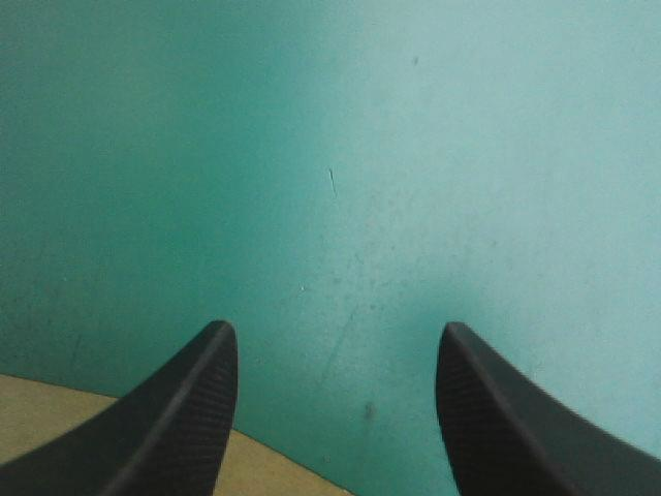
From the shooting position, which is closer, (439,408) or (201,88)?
(439,408)

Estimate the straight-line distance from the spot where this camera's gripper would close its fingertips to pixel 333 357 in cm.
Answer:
18.4

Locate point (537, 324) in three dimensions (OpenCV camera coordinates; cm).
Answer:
(11.4, 5.5, 28.0)

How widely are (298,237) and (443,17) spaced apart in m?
0.17

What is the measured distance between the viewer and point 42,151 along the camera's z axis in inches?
14.67

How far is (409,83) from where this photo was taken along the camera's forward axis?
320mm

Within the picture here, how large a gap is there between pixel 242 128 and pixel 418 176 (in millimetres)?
121

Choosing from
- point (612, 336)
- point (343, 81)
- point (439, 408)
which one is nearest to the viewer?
point (439, 408)

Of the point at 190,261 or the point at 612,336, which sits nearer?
the point at 612,336

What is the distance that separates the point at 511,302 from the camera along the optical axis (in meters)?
0.28

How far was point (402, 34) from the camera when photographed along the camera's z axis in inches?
12.91

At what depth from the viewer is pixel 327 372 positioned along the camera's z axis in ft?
0.98

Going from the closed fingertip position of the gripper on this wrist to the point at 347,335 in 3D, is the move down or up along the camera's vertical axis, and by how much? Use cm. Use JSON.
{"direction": "down", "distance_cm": 3.3}

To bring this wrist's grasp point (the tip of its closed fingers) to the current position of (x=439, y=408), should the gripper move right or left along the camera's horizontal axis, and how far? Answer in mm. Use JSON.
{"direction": "right", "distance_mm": 24}

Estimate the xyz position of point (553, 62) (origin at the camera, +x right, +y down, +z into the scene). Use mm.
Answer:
(132, -96, 305)

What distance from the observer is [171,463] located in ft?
0.26

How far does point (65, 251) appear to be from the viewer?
353mm

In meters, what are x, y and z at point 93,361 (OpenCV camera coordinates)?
(-0.153, 0.089, 0.334)

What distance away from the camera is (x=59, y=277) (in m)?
0.35

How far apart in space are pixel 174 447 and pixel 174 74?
32.5 cm

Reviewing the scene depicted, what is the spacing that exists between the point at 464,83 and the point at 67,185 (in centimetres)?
27.8

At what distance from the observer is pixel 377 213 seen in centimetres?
30.9

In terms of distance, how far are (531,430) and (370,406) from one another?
0.748ft

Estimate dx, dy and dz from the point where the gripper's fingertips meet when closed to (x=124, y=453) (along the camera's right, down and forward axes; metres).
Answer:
(-0.029, -0.002, -0.054)

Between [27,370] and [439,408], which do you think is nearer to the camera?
[439,408]

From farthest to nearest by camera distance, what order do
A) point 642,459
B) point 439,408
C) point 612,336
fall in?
1. point 612,336
2. point 439,408
3. point 642,459

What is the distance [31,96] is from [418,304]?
1.052ft
